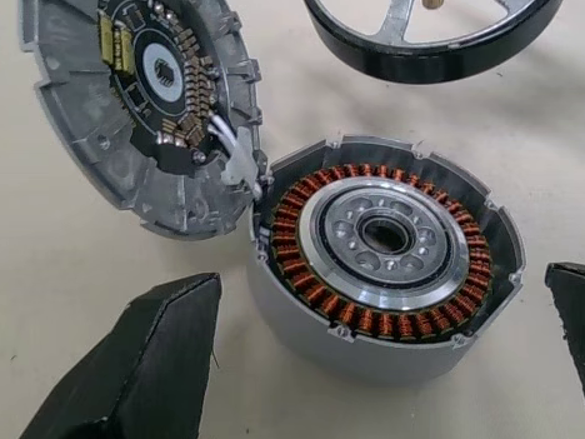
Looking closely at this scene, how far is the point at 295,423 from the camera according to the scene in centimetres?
12.9

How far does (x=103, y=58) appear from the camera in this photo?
0.319 ft

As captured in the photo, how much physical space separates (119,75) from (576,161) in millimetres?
207

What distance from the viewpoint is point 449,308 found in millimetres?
126

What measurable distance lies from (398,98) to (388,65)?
88 millimetres

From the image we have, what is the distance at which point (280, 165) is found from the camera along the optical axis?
15.1 cm

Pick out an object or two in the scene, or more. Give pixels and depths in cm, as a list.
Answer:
- lid (135, 75): 11.0 cm
- motor housing (388, 255): 13.5 cm

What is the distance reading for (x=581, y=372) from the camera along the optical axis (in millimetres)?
87

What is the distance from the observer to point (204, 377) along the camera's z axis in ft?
0.323

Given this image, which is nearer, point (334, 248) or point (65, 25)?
point (65, 25)

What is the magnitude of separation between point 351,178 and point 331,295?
1.78 inches

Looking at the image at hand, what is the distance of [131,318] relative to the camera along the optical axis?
0.256 feet

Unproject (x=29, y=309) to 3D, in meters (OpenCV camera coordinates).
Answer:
(-0.071, 0.024, 0.138)

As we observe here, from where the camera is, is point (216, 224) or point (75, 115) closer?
point (75, 115)

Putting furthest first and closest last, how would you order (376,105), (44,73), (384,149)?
(376,105) > (384,149) > (44,73)

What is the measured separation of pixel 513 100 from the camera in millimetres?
250

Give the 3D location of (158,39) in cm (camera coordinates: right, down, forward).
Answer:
(-3.1, -4.2, 11.9)
